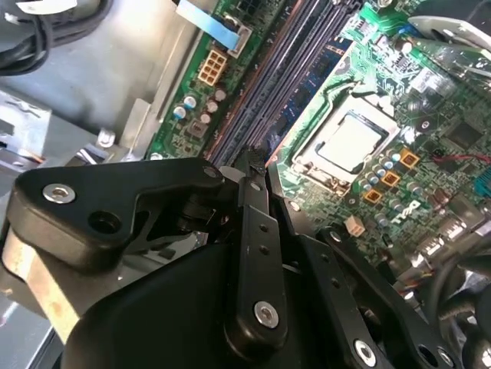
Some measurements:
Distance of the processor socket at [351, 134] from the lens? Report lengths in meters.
0.206
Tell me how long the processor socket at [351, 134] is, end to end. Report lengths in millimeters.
67
